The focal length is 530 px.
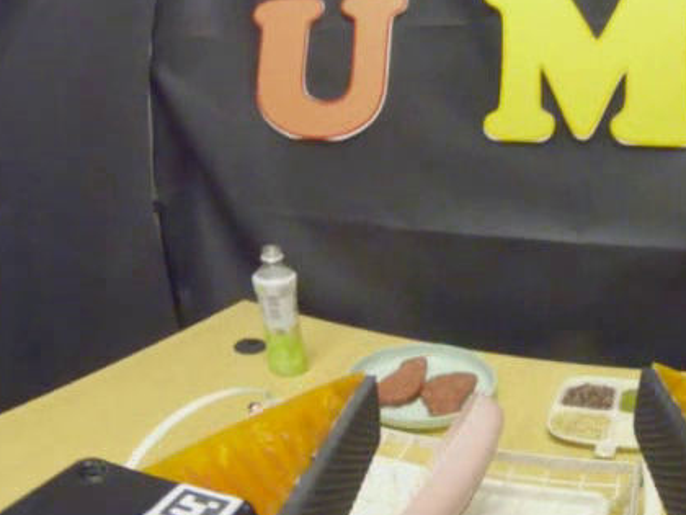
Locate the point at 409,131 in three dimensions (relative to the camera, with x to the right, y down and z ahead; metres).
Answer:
(0.104, -0.234, 0.834)

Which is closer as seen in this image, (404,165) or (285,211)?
(404,165)

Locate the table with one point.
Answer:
(105, 422)

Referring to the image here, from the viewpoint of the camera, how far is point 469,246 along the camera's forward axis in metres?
0.833

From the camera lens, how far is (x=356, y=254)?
0.938m

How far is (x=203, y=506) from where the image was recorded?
81 mm

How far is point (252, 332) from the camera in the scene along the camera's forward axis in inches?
34.38

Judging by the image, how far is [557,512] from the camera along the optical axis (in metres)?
0.410

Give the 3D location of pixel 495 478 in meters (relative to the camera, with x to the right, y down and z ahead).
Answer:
(0.130, 0.259, 0.472)

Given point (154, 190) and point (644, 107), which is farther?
point (154, 190)

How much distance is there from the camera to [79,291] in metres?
0.970

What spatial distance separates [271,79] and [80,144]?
41.7 centimetres

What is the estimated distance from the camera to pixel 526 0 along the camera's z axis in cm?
68.4

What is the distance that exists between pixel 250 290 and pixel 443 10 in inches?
28.28

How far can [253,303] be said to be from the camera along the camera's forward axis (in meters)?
1.007

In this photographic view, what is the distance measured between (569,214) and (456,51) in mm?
349

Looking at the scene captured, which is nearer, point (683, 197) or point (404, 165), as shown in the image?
point (683, 197)

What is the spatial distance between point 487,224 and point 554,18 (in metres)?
0.390
